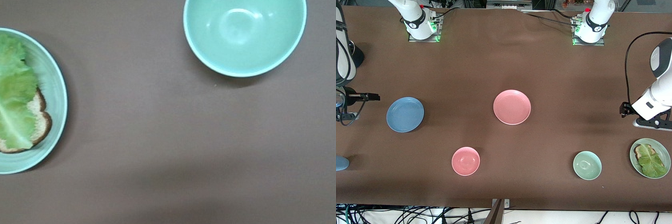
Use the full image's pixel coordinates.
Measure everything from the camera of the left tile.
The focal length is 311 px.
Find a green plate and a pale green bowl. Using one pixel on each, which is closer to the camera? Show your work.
Green plate: at (54, 94), depth ≈ 43.5 cm
Pale green bowl: at (244, 14), depth ≈ 38.4 cm
Comparison: 38.4 < 43.5
Closer: pale green bowl
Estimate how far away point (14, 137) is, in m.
0.40
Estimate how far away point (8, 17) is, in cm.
44.0
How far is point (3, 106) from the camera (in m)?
0.41
